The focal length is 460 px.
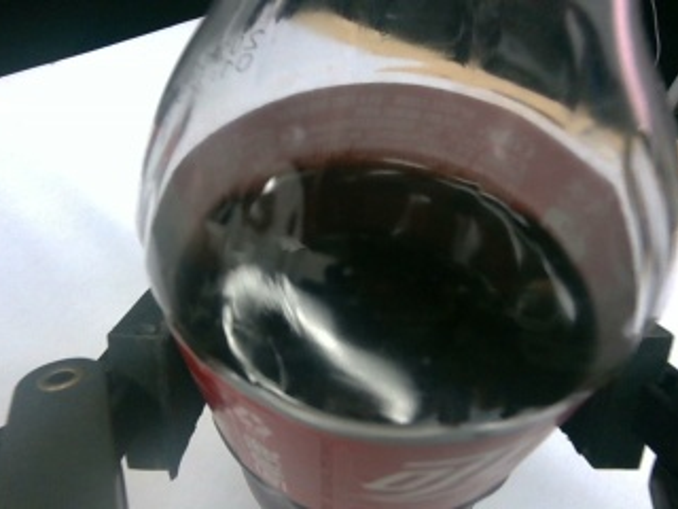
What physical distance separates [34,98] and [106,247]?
214 millimetres

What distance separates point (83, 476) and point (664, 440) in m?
0.08

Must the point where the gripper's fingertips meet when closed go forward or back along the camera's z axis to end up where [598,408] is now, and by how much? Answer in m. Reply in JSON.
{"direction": "back", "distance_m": 0.035}

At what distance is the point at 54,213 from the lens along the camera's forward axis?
29.0 cm

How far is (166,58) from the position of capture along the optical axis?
450 mm

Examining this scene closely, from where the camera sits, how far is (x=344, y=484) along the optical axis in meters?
0.07

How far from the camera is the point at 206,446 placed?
0.19m

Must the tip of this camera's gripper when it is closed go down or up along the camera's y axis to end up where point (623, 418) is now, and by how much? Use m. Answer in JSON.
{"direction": "down", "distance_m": 0.021}

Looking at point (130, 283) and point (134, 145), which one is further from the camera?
point (134, 145)

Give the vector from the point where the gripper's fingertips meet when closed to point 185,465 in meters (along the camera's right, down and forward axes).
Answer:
(-0.069, 0.081, 0.075)

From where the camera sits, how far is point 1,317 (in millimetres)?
233

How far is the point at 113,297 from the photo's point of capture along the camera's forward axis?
24.5 centimetres

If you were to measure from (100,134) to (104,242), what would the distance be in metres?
0.13

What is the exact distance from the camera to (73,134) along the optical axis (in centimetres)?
35.2

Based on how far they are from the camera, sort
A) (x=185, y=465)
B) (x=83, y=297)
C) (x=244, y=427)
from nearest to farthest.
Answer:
(x=244, y=427) < (x=185, y=465) < (x=83, y=297)

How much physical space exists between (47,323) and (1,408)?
46 millimetres

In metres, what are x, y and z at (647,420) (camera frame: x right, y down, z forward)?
(0.049, 0.026, 0.074)

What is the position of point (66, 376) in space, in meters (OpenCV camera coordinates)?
(-0.041, 0.018, 0.067)

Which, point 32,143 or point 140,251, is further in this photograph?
point 32,143

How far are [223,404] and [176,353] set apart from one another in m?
0.01

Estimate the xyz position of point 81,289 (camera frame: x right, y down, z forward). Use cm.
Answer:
(-14.2, 1.9, 24.8)

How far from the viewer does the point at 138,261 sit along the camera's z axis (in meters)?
0.27

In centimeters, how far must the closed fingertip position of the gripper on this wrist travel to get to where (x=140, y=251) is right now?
20.0

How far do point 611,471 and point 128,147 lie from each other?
0.36 metres

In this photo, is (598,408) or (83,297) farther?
(83,297)

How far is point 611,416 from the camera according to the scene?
76 millimetres

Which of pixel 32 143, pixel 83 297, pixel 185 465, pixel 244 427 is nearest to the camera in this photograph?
pixel 244 427
